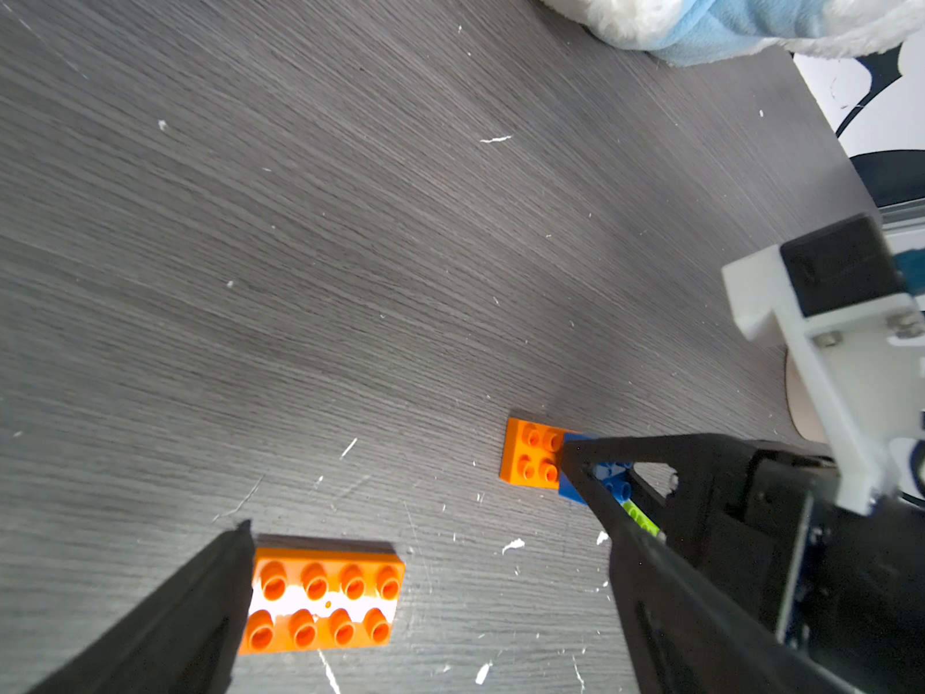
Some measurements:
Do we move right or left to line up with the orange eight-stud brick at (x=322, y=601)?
Left.
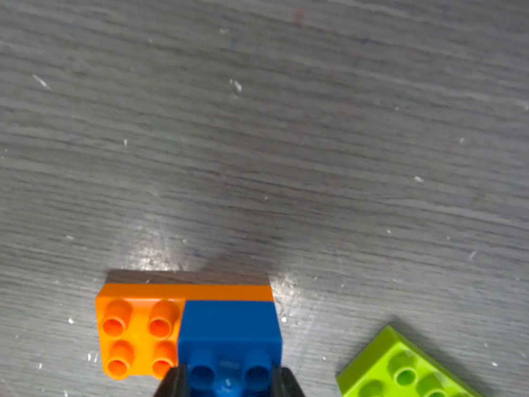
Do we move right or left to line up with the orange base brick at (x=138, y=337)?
Left.
